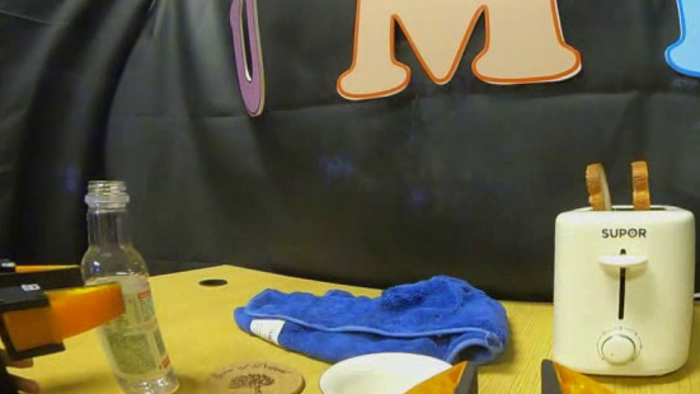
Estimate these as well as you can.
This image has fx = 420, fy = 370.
**Question:** What depth would a depth sensor at the camera report for the white toaster located at <623, 290>?
**Answer:** 258mm

**Question:** I want to know how far the point at <662, 94> is from the camera.
**Answer:** 392mm

**Question:** Please report the distance between the lens and the coaster located at <257, 384>.
**Answer:** 342mm

**Question:** Report the depth value at the crumpled blue cloth located at <379, 320>.
**Answer:** 433mm

